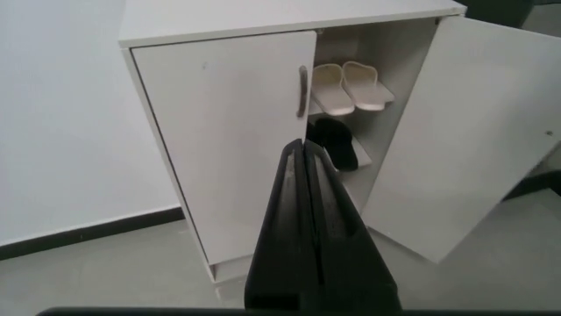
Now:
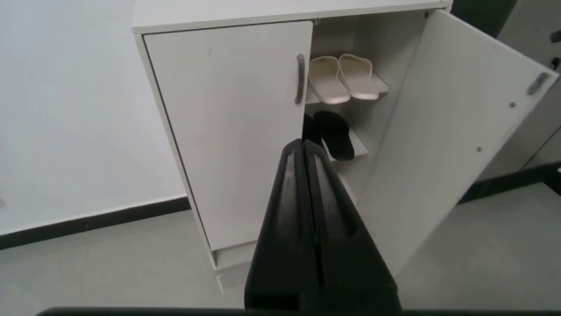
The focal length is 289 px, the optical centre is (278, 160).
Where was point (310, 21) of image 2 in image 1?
[314, 31]
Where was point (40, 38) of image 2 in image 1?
[26, 46]
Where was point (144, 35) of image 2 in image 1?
[132, 48]
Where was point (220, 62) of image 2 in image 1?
[216, 75]
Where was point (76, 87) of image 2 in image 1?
[66, 96]
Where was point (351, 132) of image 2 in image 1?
[355, 141]
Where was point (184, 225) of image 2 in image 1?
[180, 236]
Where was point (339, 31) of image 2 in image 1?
[342, 36]
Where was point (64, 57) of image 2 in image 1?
[52, 66]
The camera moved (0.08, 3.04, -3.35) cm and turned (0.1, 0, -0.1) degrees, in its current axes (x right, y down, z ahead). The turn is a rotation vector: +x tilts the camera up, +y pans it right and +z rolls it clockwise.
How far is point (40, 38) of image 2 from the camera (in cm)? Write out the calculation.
In image 1: (26, 46)
Lens distortion: small
Without the rotation = (26, 46) rotated by (-0.1, 0, 0.1) degrees = (26, 46)
Disparity in x = 26 - 40 = -14 px
Pixels from centre = 26 - 278 = -252 px
Depth = (focal length * move right - pixels from centre * move ahead) / disparity = (289 * 0.08 - (-252) * (-3.35)) / (-14) = (23.12 - 844.2) / (-14) = -821.08 / (-14) = 58.6 cm
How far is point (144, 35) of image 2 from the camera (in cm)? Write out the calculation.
In image 1: (132, 48)
Lens distortion: small
Without the rotation = (132, 48) rotated by (-0.1, 0, 0.1) degrees = (132, 48)
Disparity in y = 48 - 35 = 13 px
Pixels from centre = 48 - 160 = -112 px
Depth = (focal length * move down - pixels from centre * move ahead) / disparity = (289 * 3.04 - (-112) * (-3.35)) / 13 = (878.56 - 375.2) / 13 = 503.36 / 13 = 38.7 cm
